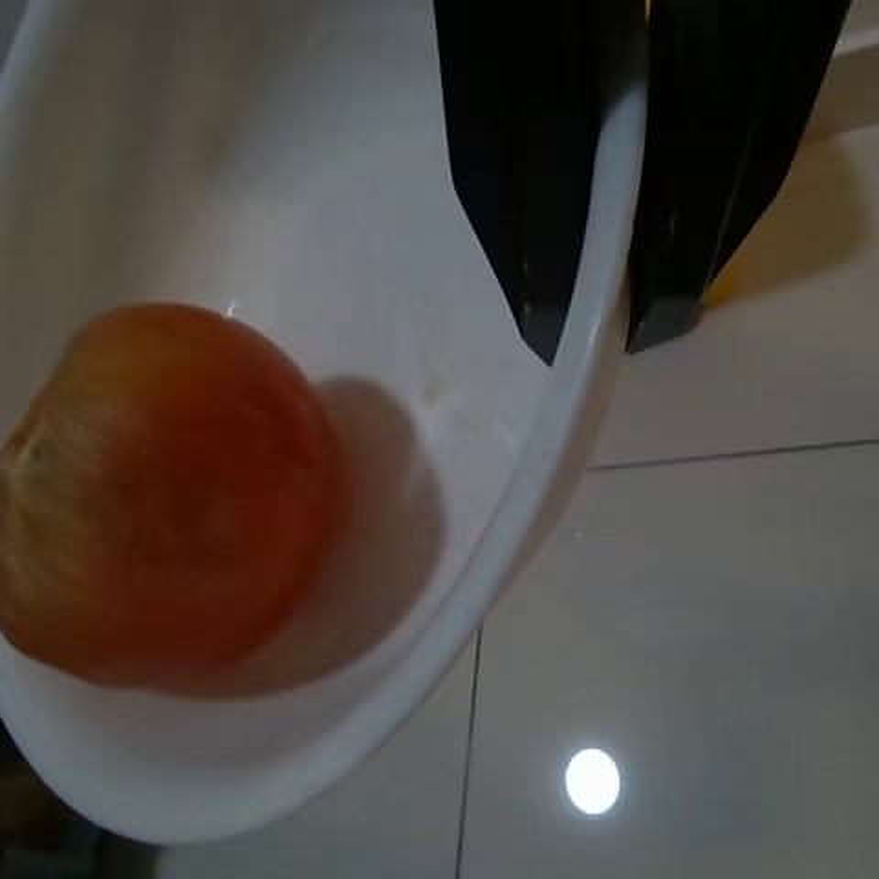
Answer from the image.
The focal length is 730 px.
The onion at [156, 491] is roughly 2.0 inches across.
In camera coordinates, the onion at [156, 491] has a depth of 4.3 inches.
